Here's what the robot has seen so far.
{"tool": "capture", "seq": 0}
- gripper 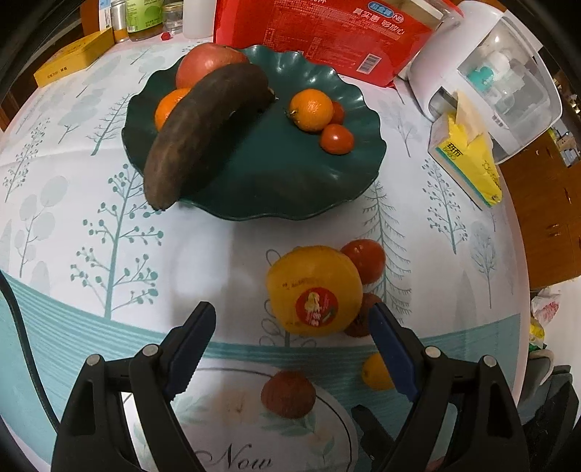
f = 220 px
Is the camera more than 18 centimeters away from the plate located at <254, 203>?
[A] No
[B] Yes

[A]

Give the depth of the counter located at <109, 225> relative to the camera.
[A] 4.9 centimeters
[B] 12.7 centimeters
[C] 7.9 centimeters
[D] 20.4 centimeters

[B]

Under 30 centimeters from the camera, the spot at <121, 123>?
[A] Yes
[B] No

[A]

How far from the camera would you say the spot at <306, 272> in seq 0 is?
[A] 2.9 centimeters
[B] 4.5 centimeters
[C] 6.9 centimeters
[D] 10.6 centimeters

[D]

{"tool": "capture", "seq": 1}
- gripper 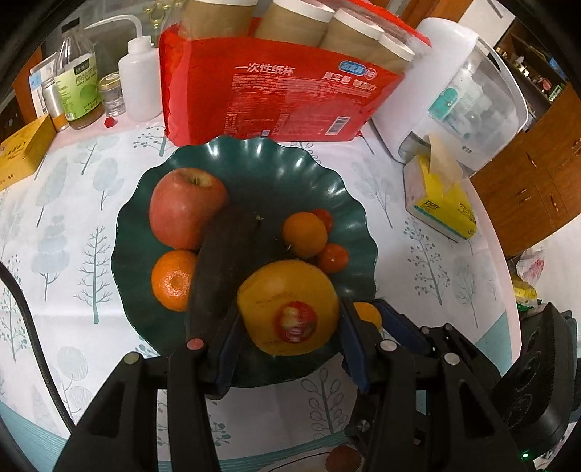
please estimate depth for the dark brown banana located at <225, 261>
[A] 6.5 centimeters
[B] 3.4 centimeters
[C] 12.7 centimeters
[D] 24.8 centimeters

[C]

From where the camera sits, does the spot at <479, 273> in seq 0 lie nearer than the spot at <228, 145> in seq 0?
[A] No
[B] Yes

[A]

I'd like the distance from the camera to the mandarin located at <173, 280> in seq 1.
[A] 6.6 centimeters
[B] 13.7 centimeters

[B]

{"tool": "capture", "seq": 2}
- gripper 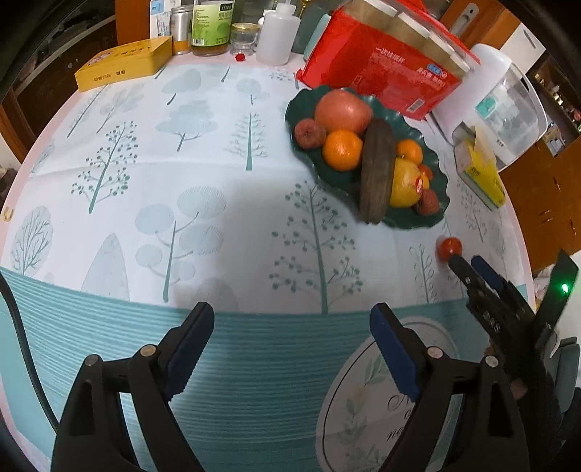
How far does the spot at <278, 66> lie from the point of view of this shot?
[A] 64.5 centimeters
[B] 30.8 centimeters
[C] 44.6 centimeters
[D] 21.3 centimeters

[B]

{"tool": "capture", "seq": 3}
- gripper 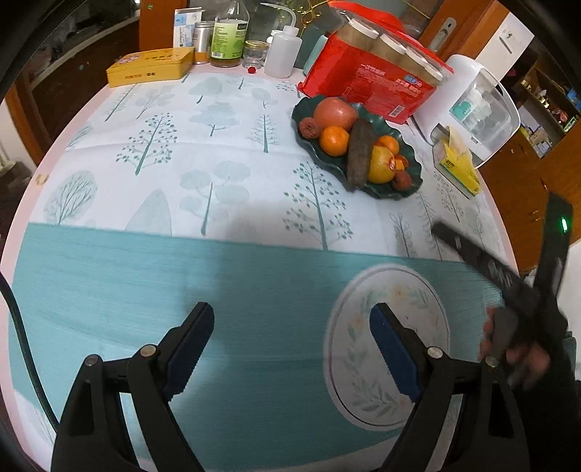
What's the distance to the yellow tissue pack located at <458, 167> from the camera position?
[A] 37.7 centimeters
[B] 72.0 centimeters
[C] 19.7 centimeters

[A]

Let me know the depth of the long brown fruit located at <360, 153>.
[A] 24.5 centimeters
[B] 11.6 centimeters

[A]

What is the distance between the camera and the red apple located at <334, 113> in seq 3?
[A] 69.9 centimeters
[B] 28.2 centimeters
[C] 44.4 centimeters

[B]

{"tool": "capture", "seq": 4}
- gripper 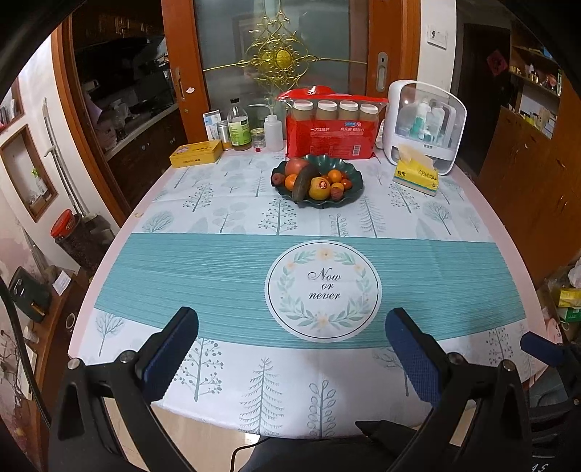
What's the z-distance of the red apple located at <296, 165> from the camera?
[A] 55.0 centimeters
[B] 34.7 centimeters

[A]

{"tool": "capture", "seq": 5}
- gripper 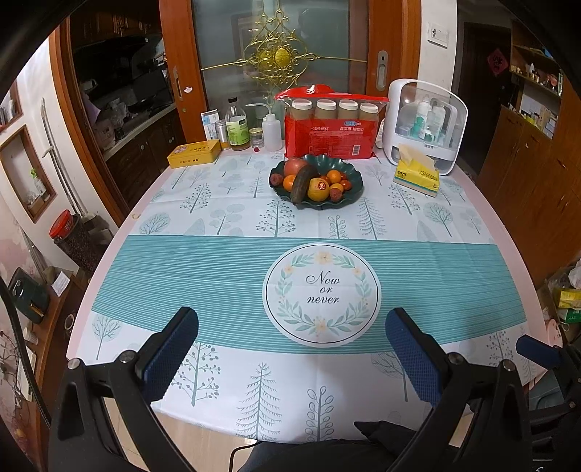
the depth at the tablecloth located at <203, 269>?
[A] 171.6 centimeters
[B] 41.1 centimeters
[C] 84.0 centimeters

[B]

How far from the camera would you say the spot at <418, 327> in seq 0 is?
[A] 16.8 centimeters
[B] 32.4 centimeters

[A]

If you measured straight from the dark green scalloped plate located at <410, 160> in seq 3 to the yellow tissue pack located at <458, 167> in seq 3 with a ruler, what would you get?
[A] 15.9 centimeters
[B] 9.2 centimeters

[A]

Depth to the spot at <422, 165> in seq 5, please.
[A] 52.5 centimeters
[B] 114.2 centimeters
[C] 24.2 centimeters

[A]

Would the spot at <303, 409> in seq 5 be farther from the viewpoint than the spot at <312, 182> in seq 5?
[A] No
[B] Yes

[A]

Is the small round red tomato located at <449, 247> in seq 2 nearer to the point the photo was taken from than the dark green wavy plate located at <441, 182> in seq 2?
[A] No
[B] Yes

[B]

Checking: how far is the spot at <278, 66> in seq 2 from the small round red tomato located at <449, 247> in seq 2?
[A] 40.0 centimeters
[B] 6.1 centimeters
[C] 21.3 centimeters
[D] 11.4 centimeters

[A]

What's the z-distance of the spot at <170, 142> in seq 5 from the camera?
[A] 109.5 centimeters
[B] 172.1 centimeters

[B]

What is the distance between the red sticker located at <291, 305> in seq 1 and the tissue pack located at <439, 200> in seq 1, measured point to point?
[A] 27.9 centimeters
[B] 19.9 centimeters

[A]

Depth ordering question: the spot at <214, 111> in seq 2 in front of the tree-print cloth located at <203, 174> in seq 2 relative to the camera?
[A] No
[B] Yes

[A]

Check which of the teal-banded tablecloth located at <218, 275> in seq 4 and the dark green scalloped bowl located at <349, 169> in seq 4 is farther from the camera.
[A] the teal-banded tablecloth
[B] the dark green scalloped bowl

[B]

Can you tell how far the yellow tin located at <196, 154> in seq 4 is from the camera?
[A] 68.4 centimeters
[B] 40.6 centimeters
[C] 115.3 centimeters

[A]

